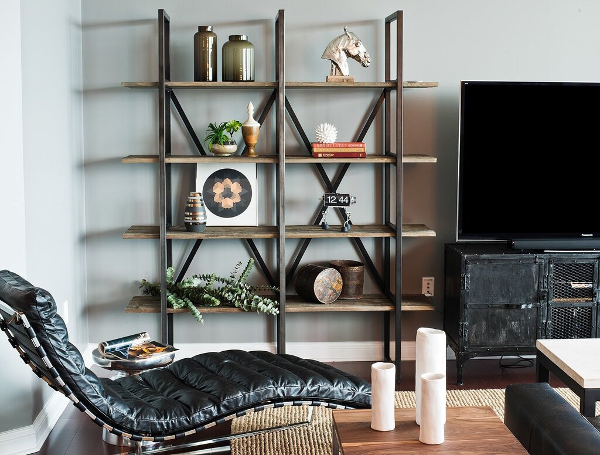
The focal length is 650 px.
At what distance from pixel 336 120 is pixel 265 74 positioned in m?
0.51

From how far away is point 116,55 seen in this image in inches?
153

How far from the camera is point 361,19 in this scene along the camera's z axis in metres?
3.93

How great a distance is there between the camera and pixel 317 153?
12.3ft

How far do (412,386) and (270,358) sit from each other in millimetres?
1093

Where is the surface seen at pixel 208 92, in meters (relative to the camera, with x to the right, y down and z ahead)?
(-0.55, -0.81, 3.93)

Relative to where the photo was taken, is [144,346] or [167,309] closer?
[144,346]

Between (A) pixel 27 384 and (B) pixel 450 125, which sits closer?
(A) pixel 27 384

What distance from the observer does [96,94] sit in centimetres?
391

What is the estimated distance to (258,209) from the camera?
4047mm

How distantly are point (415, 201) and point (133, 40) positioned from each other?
1961mm

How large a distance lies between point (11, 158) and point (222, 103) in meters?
1.48

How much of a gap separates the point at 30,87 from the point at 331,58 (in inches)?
64.4

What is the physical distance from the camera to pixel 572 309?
366cm

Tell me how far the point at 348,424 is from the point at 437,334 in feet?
1.39

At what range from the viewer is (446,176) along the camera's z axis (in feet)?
13.3

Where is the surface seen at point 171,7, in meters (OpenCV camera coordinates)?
(-0.76, -1.30, 3.88)

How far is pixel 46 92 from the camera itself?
10.7 ft

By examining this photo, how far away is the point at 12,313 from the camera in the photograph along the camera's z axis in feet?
7.39

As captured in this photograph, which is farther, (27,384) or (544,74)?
(544,74)

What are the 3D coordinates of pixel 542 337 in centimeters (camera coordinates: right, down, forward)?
(135, 61, 364)
